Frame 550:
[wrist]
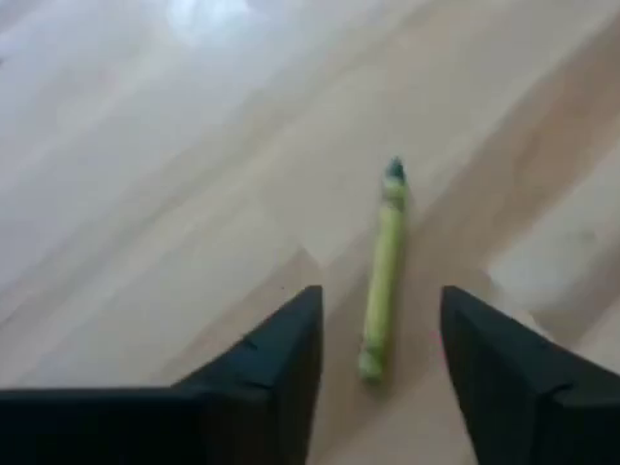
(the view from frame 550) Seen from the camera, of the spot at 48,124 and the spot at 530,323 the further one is the spot at 48,124.
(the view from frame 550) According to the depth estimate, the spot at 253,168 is 19 cm from the camera.
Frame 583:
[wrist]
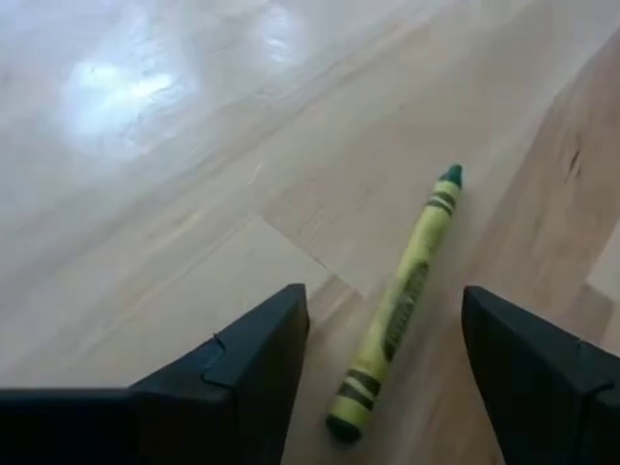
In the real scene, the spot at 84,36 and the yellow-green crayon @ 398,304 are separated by 15 cm, point to point.
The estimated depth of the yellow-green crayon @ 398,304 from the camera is 9 cm.
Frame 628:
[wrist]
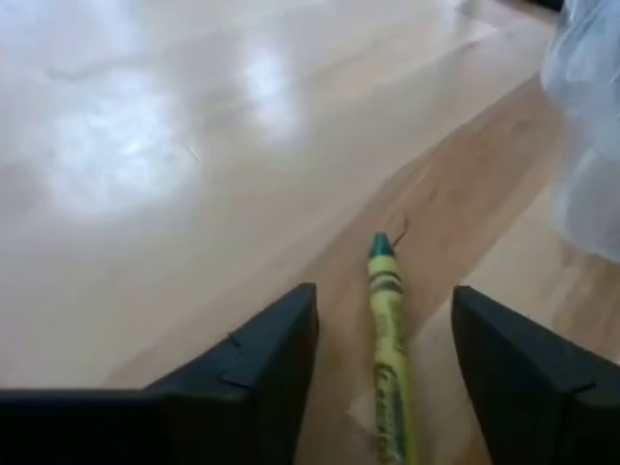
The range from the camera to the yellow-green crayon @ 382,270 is 11 cm.
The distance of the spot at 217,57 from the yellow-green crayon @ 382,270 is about 14 cm.
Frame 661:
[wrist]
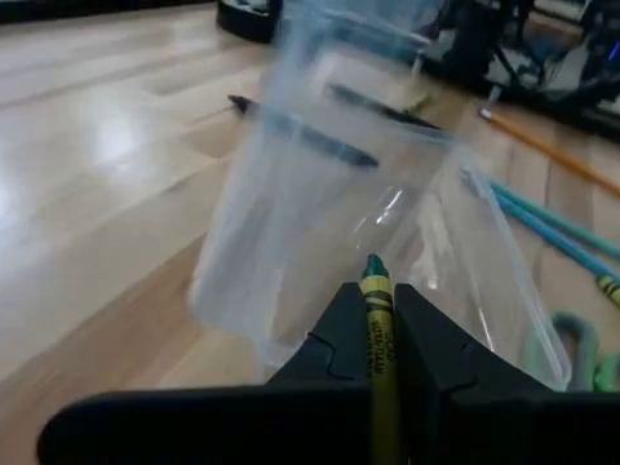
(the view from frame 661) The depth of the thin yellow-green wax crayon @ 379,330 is 9 cm.
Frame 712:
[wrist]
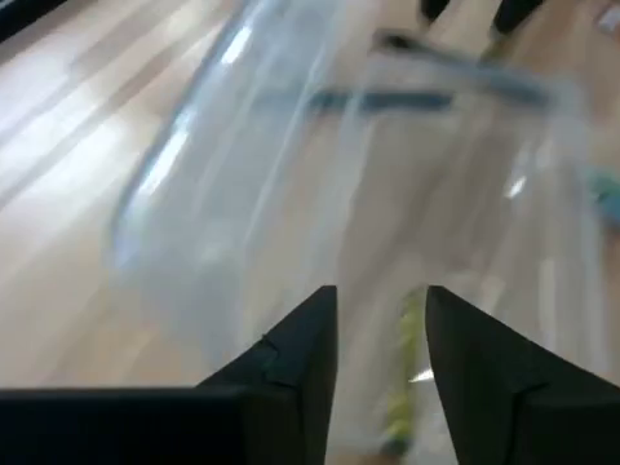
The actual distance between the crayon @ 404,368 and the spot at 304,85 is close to 21 cm.
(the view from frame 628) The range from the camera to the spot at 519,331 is 7 cm.
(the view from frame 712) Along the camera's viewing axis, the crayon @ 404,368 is 19 cm out.
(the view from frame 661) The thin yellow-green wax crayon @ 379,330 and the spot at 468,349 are 2 cm apart.
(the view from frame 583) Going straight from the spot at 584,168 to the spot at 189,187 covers 12 cm.
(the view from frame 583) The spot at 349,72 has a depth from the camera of 14 cm.
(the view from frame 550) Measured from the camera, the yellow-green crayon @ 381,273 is 16 cm away.
